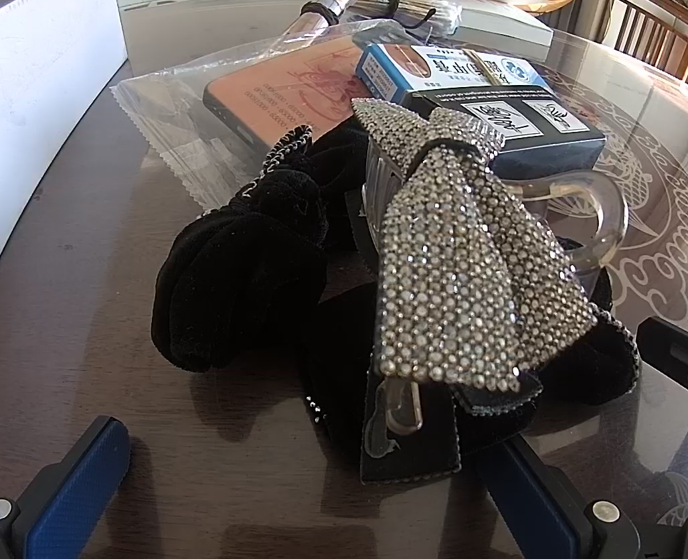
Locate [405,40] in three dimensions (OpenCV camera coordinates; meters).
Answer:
(0.046, -0.164, 0.248)

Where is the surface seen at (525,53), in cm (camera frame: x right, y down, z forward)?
(20.2, -24.6, 36.8)

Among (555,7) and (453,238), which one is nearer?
(453,238)

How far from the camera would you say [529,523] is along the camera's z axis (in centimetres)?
7.6

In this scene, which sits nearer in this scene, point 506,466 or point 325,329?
point 506,466

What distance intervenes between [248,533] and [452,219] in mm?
92

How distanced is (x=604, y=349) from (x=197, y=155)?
167 millimetres

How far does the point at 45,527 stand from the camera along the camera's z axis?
54 mm

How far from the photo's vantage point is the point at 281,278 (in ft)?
0.34

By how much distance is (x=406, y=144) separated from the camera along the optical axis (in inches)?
3.11

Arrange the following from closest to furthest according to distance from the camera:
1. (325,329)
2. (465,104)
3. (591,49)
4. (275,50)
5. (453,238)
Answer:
1. (453,238)
2. (325,329)
3. (465,104)
4. (275,50)
5. (591,49)

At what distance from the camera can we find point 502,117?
174 mm

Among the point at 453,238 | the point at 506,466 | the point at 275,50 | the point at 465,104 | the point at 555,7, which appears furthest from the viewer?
the point at 555,7

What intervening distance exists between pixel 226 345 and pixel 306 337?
25 mm

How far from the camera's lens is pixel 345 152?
0.13m

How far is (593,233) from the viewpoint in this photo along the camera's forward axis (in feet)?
0.60

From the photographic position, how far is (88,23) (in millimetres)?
206

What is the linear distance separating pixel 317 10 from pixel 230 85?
125mm

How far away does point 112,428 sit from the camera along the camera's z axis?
92 mm

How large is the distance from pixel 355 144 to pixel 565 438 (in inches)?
4.76

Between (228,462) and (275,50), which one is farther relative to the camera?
(275,50)

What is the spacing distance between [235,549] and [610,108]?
43.3 centimetres

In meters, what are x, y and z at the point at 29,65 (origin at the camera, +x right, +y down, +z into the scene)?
(-0.161, -0.118, 0.148)
